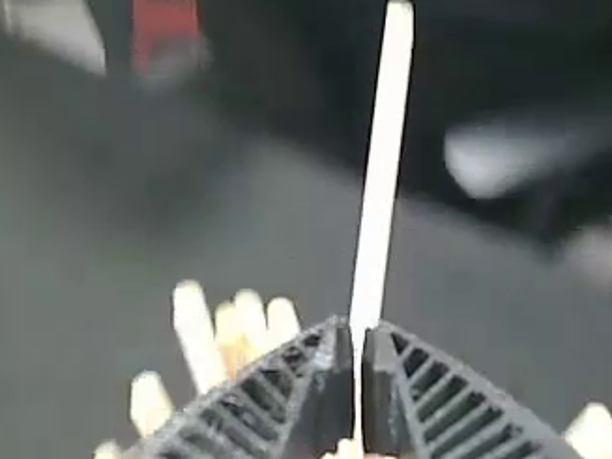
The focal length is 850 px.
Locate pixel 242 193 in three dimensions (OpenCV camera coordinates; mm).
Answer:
(-35, -20, 479)

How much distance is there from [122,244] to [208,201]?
0.166 ft

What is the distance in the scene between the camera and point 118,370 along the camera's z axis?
1.339 ft

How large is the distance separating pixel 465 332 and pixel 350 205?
0.104 metres

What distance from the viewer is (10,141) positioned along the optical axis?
52.9 centimetres

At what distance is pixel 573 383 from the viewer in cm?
37.2

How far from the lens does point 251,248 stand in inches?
17.76

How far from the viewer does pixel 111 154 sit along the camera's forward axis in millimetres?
512

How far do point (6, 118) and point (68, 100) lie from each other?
3.7cm

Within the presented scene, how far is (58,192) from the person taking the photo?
0.495m

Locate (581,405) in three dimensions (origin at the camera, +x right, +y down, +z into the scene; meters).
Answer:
(0.119, 0.077, 0.363)

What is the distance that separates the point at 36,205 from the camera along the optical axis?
1.607 ft

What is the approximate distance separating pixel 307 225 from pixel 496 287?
10.8 centimetres

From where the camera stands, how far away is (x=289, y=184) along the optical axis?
48.0 centimetres

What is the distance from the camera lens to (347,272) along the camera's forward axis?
0.432m

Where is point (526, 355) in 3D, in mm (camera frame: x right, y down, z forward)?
(101, 58, 384)

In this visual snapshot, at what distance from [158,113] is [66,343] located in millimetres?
170

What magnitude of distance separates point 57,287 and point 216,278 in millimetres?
79
